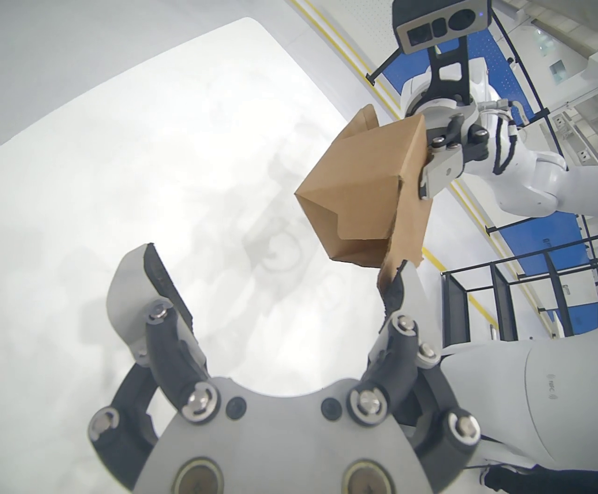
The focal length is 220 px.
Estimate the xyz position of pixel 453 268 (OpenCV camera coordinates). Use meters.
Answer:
(1.699, 0.180, 2.208)

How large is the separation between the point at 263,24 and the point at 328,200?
7.488 feet

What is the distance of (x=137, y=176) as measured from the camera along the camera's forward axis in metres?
0.23

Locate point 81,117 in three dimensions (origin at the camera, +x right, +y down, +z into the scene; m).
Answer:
(-0.213, -0.139, 0.215)

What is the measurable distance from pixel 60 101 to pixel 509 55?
3.27 metres

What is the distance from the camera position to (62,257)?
7.08 inches

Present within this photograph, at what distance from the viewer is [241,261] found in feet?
0.93

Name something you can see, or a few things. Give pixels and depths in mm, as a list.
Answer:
- carton (364, 186): 141 mm

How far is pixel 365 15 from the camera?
79.48 inches

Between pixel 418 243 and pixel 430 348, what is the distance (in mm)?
106

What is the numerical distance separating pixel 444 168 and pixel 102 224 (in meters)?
0.29

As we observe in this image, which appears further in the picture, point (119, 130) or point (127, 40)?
point (127, 40)

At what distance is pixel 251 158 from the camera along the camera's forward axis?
339 millimetres

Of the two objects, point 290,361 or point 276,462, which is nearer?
point 276,462

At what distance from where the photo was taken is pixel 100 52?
856mm

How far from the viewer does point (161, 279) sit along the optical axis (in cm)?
9.2

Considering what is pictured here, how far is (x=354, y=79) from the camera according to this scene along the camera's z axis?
2.29 m

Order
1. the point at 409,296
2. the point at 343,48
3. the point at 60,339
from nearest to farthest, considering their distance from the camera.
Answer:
1. the point at 409,296
2. the point at 60,339
3. the point at 343,48
